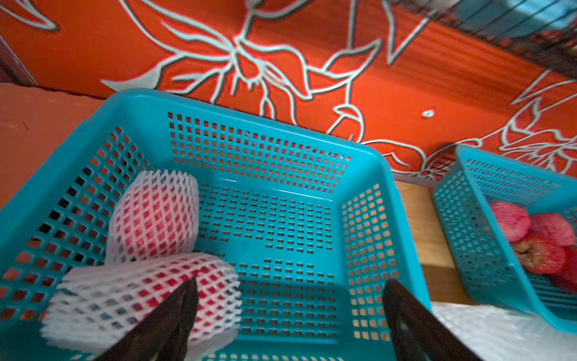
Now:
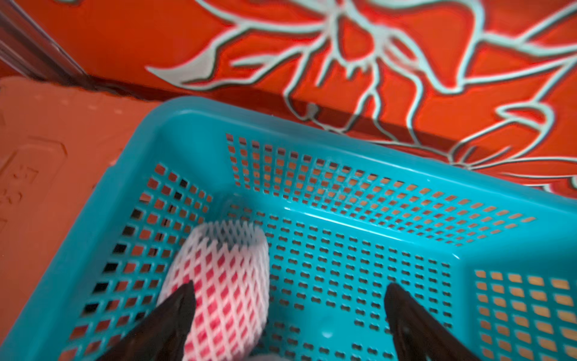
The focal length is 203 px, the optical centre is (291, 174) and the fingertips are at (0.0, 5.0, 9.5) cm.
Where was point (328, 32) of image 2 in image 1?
[232, 61]
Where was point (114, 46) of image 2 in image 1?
[76, 63]
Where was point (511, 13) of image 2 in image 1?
[313, 57]
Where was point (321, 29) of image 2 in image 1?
[228, 60]
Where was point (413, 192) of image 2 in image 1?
[295, 148]
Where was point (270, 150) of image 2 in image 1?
[198, 123]
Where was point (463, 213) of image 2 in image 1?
[325, 162]
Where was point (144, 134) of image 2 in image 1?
[110, 105]
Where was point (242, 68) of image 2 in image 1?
[180, 82]
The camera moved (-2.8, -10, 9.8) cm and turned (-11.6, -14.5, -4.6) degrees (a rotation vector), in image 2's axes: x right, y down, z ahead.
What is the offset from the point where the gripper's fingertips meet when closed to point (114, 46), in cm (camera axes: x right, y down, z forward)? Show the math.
In image 1: (76, 63)
Lens distortion: small
Corrected for the turn = (76, 63) rotated by (11.6, 14.5, 4.6) degrees = (154, 19)
Disparity in x = 154 − 114 = 40 px
Pixels from centre = 154 − 291 = -137 px
Depth = (focal length × move right − pixels from centre × move ahead) ÷ disparity = (203 × (-2.8) − (-137) × 9.8) ÷ 40 = (-568.4 − (-1342.6)) ÷ 40 = 774.2 ÷ 40 = 19.4 cm
Right of the camera ≈ -17.1 cm
Down from the camera ≈ -11.6 cm
Offset = (right, down, depth) − fingertips = (-17.1, -11.6, 19.4) − (0.0, 5.0, 9.5) = (-17.1, -16.6, 9.9) cm
If I closed now, would that point be between the fingertips? no
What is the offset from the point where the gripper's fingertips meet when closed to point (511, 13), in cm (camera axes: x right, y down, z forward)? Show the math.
In image 1: (313, 57)
Lens distortion: small
Corrected for the turn = (313, 57) rotated by (11.6, 14.5, 4.6) degrees = (390, -13)
Disparity in x = 390 − 511 = -121 px
Pixels from centre = 390 − 291 = 99 px
Depth = (focal length × move right − pixels from centre × move ahead) ÷ disparity = (203 × (-2.8) − 99 × 9.8) ÷ (-121) = (-568.4 − 970.2) ÷ (-121) = -1538.6 ÷ (-121) = 12.7 cm
Right of the camera ≈ 13.8 cm
Down from the camera ≈ -9.5 cm
Offset = (right, down, depth) − fingertips = (13.8, -9.5, 12.7) − (0.0, 5.0, 9.5) = (13.8, -14.5, 3.2) cm
If I closed now, would that point be between the fingertips? no
